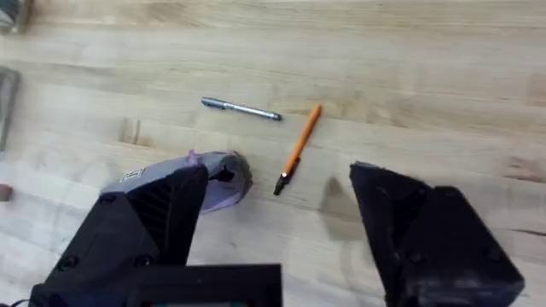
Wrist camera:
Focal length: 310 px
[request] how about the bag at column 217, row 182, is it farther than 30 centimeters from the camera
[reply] yep
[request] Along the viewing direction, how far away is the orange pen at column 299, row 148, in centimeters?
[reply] 45
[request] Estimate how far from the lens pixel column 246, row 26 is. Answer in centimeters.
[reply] 52
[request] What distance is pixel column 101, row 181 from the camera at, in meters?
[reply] 0.58
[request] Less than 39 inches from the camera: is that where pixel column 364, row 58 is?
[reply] yep
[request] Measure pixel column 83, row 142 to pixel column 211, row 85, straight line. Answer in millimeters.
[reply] 293
